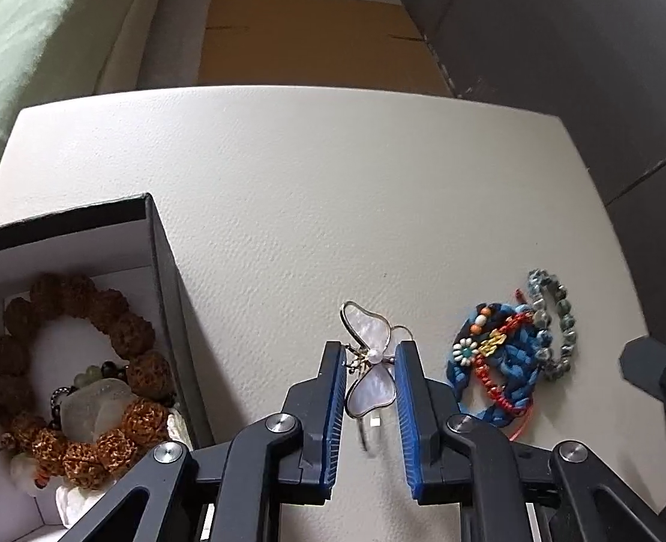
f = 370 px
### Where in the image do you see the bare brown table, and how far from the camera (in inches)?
I can't spot any bare brown table.

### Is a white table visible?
yes

